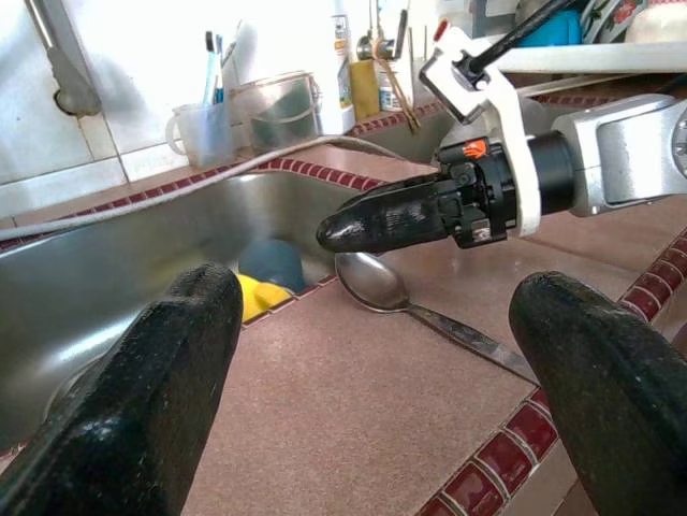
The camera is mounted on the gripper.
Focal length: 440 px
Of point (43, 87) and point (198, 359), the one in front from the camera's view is point (198, 359).
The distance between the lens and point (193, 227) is 550 millimeters.
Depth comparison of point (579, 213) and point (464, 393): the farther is point (579, 213).
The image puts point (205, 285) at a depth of 88 millimeters.
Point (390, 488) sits 160 millimeters from the camera.
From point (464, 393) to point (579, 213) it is 127 millimeters.
